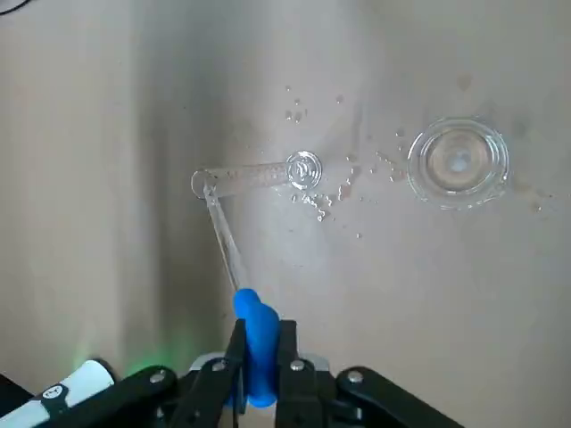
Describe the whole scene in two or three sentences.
A black gripper holds a tool with a blue bulb-like end and a clear stem, which reaches toward a clear cylindrical vessel. A round clear glass dish or cup stands to the right, and drops of liquid are scattered on the greyish, metallic-looking surface between them. A faint green glow shows near the lower left.
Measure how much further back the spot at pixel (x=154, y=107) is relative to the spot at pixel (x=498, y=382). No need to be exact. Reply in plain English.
Around 8 inches, I think.
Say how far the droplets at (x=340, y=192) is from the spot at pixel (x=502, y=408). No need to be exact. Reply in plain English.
Around 15 inches.
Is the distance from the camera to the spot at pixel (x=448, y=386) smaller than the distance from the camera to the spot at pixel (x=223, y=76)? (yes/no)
yes
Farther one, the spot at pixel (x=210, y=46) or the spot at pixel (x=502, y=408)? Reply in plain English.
The spot at pixel (x=210, y=46) is further away.
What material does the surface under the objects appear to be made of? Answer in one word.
Metal
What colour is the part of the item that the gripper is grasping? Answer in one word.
Blue
